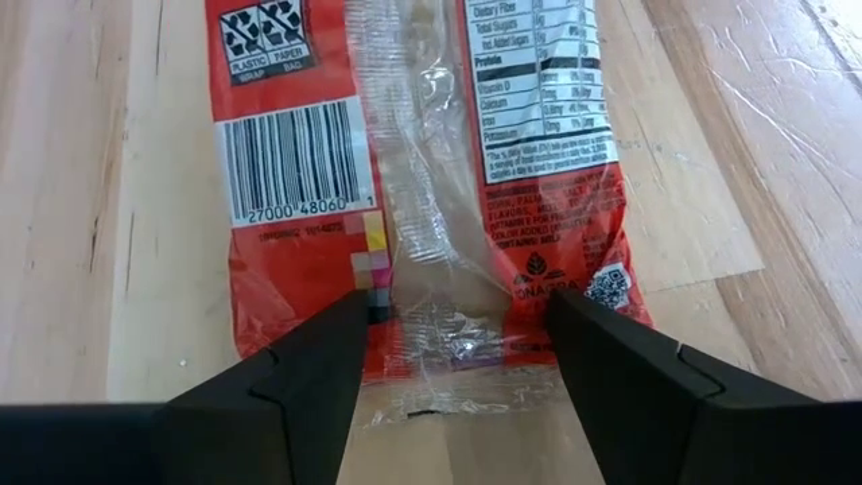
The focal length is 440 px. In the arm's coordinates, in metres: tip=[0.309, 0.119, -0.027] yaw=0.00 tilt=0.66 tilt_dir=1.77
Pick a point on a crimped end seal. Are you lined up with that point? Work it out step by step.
Crimped end seal: pixel (451, 342)
Where the gripper would land, going straight down: (472, 314)
Offset right in the image ≈ -0.003 m
Offset up in the image ≈ -0.008 m
Image right, in the arm's axes = (cos(yaw), sin(yaw)) = (cos(0.00), sin(0.00)) = (1.000, 0.000)
Image up, in the arm's axes = (-sin(yaw), cos(yaw)) = (0.000, 1.000)
Move = offset right × image right + offset up × image up = -0.003 × (1.000, 0.000) + (-0.008) × (0.000, 1.000) = (-0.003, -0.008) m
Target = tip + move = (0.309, 0.119) + (-0.003, -0.008) = (0.306, 0.111) m
Length of the move = √((-0.003)² + (-0.008)²) = 0.009 m
Lined up (within 0.02 m)? 0.009 < 0.02, so yes
